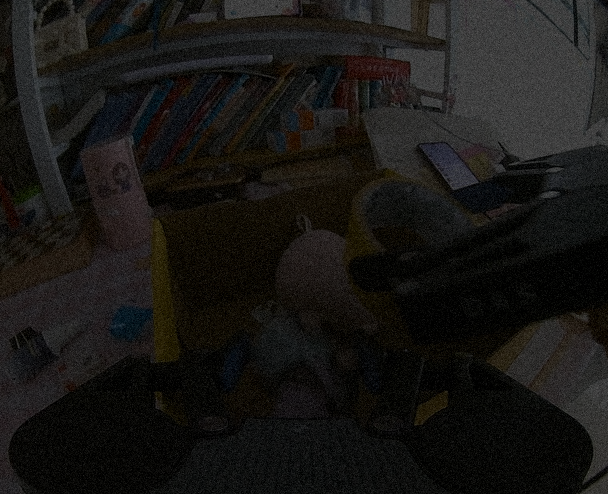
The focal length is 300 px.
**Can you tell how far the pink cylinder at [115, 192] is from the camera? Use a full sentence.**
The pink cylinder at [115, 192] lies at roughly 0.355 m from the camera.

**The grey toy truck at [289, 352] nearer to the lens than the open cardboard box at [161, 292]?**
Yes.

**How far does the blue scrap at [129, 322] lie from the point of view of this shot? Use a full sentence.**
From where the picture was taken, the blue scrap at [129, 322] is about 0.254 m away.

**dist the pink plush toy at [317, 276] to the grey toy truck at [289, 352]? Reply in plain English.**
Straight-line distance, the pink plush toy at [317, 276] to the grey toy truck at [289, 352]: 0.127 m.

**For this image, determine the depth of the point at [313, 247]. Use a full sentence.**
From the viewpoint of this photo, the point at [313, 247] is 0.252 m away.

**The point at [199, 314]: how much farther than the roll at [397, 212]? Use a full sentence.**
The depth of the point at [199, 314] minus the depth of the roll at [397, 212] comes out to 0.093 m.

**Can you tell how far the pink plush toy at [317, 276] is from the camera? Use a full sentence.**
Looking through the camera, the pink plush toy at [317, 276] is about 0.241 m away.

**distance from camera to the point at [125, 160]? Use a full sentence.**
In camera coordinates, the point at [125, 160] has a depth of 0.351 m.

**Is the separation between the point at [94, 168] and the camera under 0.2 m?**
No.

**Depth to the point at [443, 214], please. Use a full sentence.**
The distance between the lens and the point at [443, 214] is 0.182 m.

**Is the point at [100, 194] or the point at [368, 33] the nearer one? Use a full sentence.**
Of the point at [100, 194] and the point at [368, 33], the shallower in depth is the point at [100, 194].

